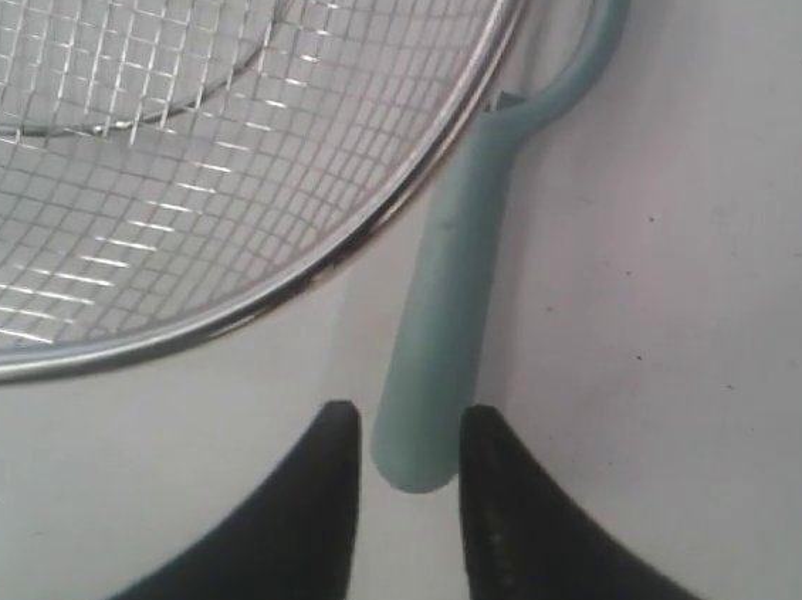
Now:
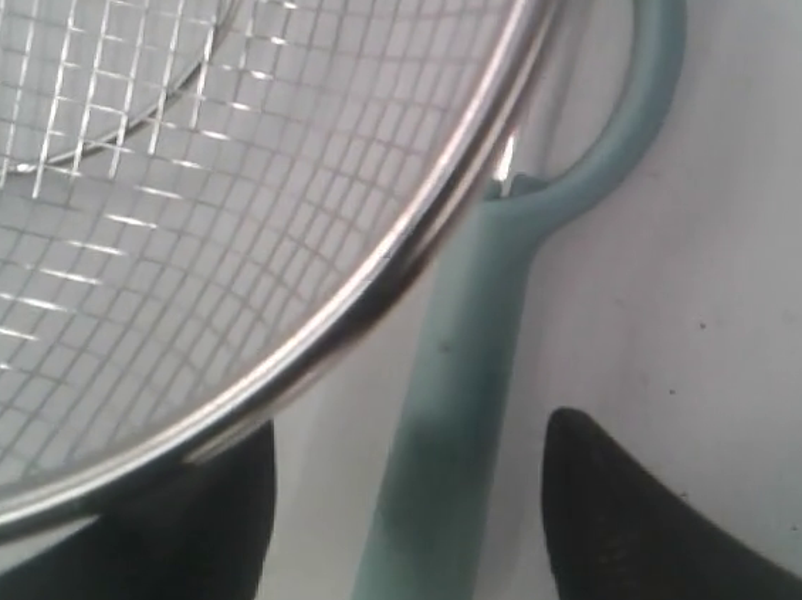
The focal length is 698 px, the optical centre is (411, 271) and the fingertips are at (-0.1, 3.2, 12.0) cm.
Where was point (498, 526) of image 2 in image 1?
[490, 380]
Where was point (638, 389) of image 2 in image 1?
[599, 270]
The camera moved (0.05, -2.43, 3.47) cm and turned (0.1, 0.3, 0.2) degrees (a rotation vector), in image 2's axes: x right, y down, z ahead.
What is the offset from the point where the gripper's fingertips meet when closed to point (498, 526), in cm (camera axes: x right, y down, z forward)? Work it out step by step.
Same point in image 1: (490, 380)
Lens distortion: small
Without the rotation = (490, 380) rotated by (-0.1, -0.3, -0.2) degrees = (487, 381)
Parallax in y = 381 - 526 = -145 px
Pixels from centre = 381 - 271 = 110 px
Depth = (focal length × move down - pixels from centre × move ahead) / parallax = (698 × (-2.43) - 110 × 3.47) / (-145) = (-1696.14 - 381.7) / (-145) = -2077.84 / (-145) = 14.3 cm
Right of the camera = (x - centre x) × depth / focal length = (498 - 411) × 14.3 / 698 = 1.8 cm
Down from the camera = (y - centre y) × depth / focal length = (526 - 271) × 14.3 / 698 = 5.2 cm
From the fingertips = (right, down, depth) - fingertips = (1.8, 5.2, 14.3) - (-0.1, 3.2, 12.0) = (1.9, 2.0, 2.3) cm
Between the fingers? no
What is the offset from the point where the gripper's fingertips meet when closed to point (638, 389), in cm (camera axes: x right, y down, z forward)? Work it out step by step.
Same point in image 1: (599, 270)
Lens distortion: small
Without the rotation = (599, 270) rotated by (-0.1, -0.3, -0.2) degrees = (595, 271)
Parallax in y = 271 - 389 = -118 px
Pixels from centre = 271 - 271 = 0 px
Depth = (focal length × move down - pixels from centre × move ahead) / parallax = (698 × (-2.43) - 0 × 3.47) / (-118) = (-1696.14 - 0) / (-118) = -1696.14 / (-118) = 14.4 cm
Right of the camera = (x - centre x) × depth / focal length = (638 - 411) × 14.4 / 698 = 4.7 cm
Down from the camera = (y - centre y) × depth / focal length = (389 - 271) × 14.4 / 698 = 2.4 cm
From the fingertips = (right, down, depth) - fingertips = (4.7, 2.4, 14.4) - (-0.1, 3.2, 12.0) = (4.8, -0.8, 2.4) cm
Between the fingers? no
